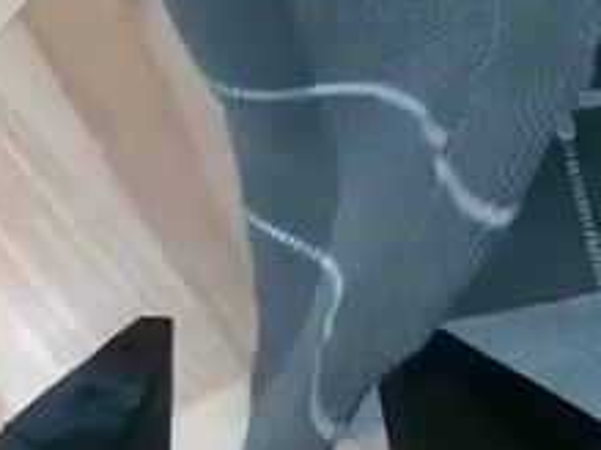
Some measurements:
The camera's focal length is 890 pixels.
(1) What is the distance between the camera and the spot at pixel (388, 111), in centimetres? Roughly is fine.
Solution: Close to 11 centimetres.
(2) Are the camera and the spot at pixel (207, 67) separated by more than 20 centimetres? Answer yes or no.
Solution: no
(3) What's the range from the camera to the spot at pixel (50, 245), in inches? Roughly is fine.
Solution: Estimated at 6 inches.
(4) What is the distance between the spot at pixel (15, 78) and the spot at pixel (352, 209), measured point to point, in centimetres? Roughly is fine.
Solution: approx 6 centimetres
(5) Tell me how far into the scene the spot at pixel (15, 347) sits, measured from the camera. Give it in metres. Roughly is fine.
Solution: It's about 0.17 metres away.
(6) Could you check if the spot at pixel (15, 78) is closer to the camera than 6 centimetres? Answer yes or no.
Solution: no
